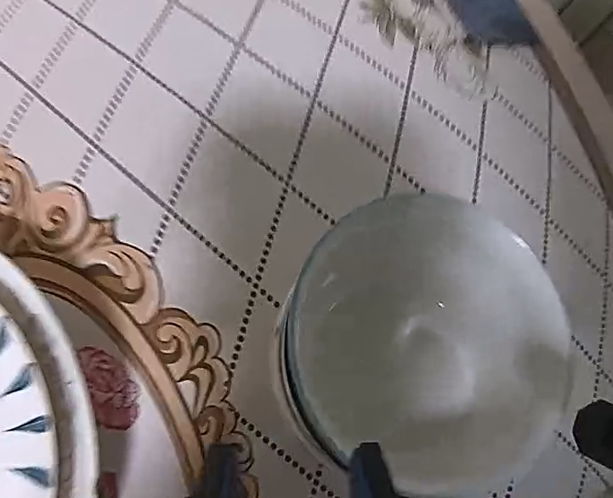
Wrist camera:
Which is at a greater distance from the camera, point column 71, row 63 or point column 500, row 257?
point column 71, row 63
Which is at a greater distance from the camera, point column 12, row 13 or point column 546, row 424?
point column 12, row 13
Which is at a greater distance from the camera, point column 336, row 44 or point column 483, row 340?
point column 336, row 44
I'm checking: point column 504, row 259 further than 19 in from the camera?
no
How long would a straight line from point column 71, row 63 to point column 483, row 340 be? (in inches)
11.5 in
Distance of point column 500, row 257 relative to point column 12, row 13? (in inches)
13.9 in
